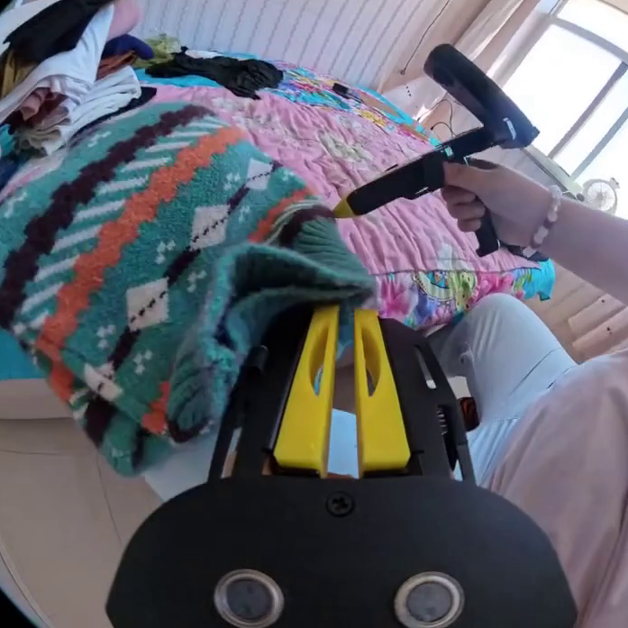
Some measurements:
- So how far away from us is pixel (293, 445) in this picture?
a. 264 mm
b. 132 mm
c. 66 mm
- c.
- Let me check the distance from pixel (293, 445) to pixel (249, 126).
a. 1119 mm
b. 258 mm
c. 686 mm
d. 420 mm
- c.
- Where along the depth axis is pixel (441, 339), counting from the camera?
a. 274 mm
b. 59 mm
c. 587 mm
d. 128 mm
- c.
